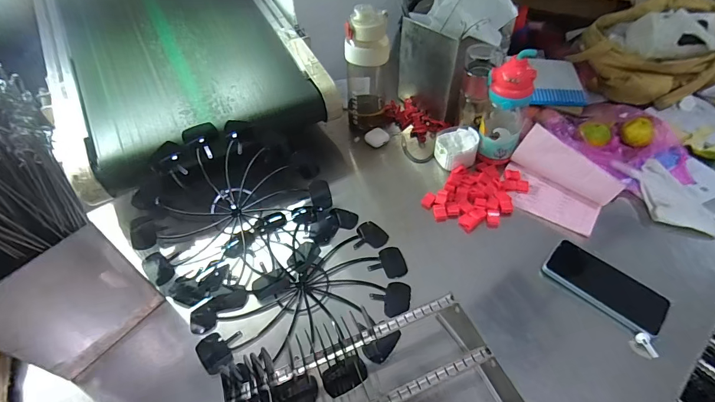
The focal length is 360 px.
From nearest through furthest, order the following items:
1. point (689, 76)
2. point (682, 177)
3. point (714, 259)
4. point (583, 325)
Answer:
point (583, 325) → point (714, 259) → point (682, 177) → point (689, 76)

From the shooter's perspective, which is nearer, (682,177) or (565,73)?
(682,177)

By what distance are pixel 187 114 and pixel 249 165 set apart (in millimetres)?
146

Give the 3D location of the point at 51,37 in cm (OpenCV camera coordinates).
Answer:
(-62.2, -33.3, 72.9)

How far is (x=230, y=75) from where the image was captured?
716mm

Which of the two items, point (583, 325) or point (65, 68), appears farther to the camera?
point (65, 68)

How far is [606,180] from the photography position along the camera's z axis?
575 mm

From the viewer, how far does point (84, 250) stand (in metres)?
0.425

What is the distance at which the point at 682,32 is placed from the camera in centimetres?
70.3

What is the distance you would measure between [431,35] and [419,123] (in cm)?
18.6

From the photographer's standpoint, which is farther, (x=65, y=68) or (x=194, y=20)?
(x=194, y=20)

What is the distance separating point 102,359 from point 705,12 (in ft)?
4.174

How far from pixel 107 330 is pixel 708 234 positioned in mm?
950

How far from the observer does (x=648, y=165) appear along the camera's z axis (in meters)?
0.673

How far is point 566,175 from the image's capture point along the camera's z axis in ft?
2.060

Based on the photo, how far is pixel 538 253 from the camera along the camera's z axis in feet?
1.907

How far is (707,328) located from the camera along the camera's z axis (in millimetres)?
483

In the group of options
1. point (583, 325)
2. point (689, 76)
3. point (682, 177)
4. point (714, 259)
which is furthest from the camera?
point (689, 76)

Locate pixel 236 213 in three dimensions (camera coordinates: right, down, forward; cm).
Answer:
(-21.3, 2.2, 63.1)

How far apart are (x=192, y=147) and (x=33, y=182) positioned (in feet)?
0.934

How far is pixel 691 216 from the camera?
1.966ft

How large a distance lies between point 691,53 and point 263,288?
0.948m

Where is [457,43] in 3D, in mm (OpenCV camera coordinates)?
(189, -297, 677)
